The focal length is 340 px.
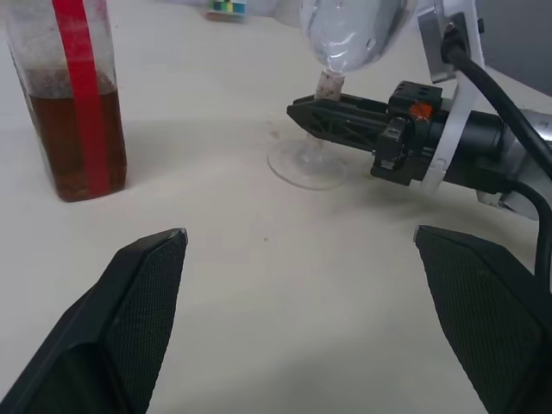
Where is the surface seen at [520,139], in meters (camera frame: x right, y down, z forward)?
(0.117, -0.034, 0.164)

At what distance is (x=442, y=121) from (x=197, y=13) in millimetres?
525

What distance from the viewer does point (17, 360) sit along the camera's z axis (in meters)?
0.137

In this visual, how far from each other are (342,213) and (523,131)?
0.384ft

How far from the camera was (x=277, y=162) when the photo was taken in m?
0.280

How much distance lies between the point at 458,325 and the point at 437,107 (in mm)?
168

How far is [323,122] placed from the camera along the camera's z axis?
241 mm

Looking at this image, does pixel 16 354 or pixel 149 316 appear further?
pixel 16 354

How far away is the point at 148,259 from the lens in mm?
76

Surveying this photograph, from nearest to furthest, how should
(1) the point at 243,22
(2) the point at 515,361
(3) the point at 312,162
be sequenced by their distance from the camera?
(2) the point at 515,361
(3) the point at 312,162
(1) the point at 243,22

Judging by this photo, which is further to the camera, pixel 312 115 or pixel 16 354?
pixel 312 115

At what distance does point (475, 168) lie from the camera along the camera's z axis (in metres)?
0.202

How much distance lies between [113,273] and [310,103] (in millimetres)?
202

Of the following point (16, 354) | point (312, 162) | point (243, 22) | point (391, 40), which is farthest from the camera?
point (243, 22)

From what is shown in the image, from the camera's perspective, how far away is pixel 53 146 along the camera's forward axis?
0.181 m

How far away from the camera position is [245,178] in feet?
0.845

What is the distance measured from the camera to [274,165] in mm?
276

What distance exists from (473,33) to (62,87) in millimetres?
209

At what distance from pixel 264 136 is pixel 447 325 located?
248mm

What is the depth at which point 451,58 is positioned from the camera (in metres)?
0.182

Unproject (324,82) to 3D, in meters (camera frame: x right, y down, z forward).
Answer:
(0.031, -0.087, 0.234)

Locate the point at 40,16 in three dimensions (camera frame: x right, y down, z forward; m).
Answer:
(-0.101, -0.081, 0.141)

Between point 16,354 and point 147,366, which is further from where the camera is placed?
point 16,354
